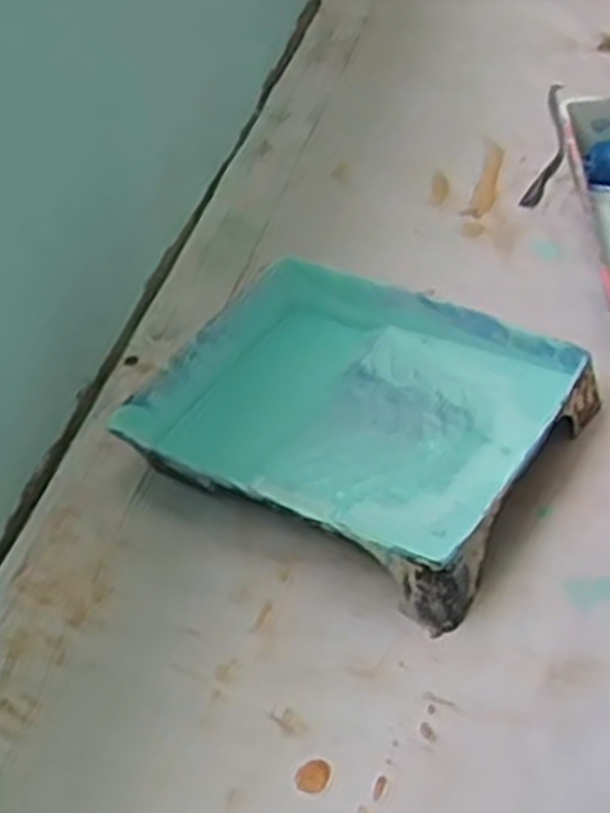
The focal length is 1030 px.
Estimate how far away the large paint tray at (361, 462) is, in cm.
91.5
